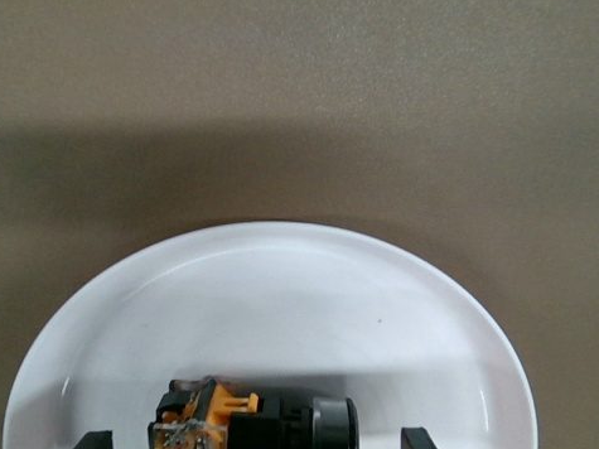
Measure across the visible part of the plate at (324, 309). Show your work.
Actual size ≈ 17.1 cm
Edge pixels: (4, 438), (506, 341)
Apparent size = √((506 − 4)² + (438 − 341)²) = 511 px
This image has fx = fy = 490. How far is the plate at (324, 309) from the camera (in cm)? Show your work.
Depth = focal length × actual size / apparent size = 490 × 17.1 / 511 = 16.4 cm
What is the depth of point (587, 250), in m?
0.170
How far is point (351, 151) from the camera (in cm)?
15.8
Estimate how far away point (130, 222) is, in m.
0.163
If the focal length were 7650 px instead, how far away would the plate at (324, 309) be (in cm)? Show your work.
Depth = focal length × actual size / apparent size = 7650 × 17.1 / 511 = 256.0 cm
